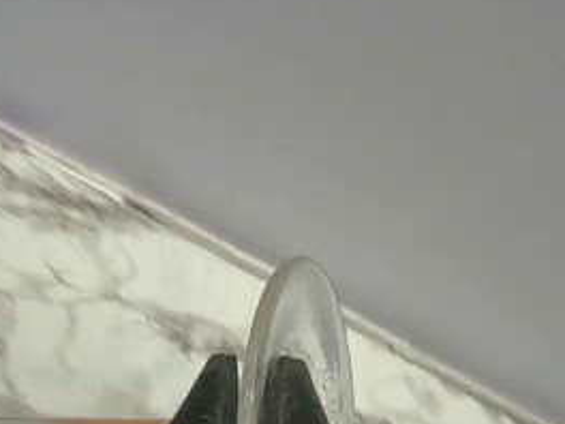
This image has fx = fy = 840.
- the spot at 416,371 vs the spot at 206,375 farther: The spot at 416,371
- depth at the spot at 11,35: 59.4 cm
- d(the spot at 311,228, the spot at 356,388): 14.1 cm
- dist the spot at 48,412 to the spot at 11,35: 26.1 cm
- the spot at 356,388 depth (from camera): 69.3 cm
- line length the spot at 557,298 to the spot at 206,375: 58.0 cm
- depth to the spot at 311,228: 67.3 cm
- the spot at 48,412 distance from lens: 55.4 cm
